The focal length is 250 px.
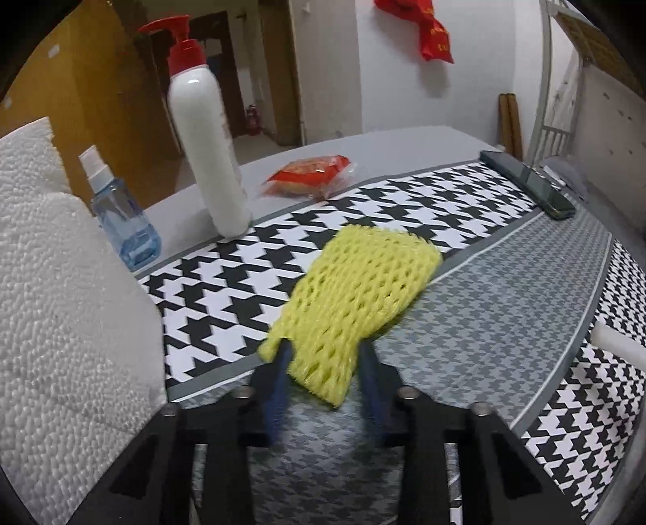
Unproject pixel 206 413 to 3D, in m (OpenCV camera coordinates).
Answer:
(-0.039, 0.044, 0.067)

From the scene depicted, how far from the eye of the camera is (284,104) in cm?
204.5

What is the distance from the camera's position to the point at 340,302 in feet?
0.433

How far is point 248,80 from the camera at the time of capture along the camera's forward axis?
243.7cm

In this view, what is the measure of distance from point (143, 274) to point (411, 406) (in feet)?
0.746

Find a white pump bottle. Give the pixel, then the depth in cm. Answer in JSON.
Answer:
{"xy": [206, 153], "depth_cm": 14.0}

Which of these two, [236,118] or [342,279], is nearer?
[342,279]

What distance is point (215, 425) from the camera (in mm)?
61

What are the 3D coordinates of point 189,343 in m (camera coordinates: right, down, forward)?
(-0.085, 0.039, 0.136)

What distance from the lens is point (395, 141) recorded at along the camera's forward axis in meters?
0.325

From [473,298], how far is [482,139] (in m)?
2.067

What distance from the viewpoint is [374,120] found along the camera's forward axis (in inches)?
41.97

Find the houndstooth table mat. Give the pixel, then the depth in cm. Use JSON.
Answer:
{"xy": [504, 306], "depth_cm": 13.2}

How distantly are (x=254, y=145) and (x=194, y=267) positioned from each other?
9.832ft

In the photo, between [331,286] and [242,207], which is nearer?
[331,286]

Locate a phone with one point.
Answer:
(529, 184)

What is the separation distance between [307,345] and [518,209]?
0.258 meters

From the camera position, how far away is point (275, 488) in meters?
0.083

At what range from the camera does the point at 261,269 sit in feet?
0.562

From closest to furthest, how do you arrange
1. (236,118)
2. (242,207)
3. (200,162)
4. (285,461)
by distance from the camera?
(285,461)
(200,162)
(242,207)
(236,118)

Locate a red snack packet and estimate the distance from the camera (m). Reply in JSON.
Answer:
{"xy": [311, 175], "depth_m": 0.216}

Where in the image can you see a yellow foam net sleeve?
(355,299)

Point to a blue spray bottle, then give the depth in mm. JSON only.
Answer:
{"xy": [120, 222], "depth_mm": 163}
